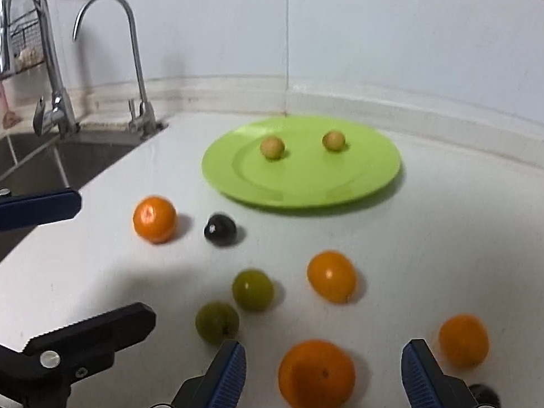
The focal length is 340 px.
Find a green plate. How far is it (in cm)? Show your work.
Pixel: (364, 182)
Edges: (200, 164), (402, 164)
Size in the image = 402 - 200 = 202 px
Physical size ≈ 21.6 cm
Depth = focal length * physical size / size in the image = 340 * 21.6 / 202 = 36.4 cm
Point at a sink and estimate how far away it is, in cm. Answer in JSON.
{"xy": [39, 161], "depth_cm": 51.9}
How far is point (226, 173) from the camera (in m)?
0.341
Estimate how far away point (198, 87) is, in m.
0.512
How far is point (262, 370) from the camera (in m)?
0.197
